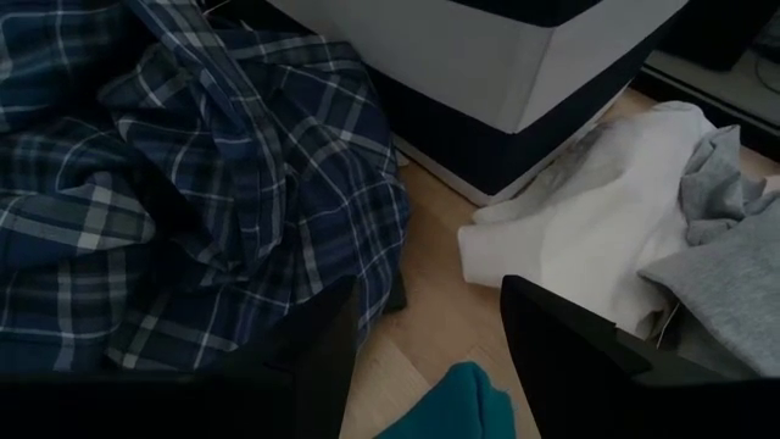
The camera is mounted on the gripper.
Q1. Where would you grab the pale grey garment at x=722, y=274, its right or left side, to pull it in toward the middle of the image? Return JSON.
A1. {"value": "left"}

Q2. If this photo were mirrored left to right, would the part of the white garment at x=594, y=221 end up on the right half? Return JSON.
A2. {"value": "no"}

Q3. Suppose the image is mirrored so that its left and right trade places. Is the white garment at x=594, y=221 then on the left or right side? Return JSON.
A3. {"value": "left"}

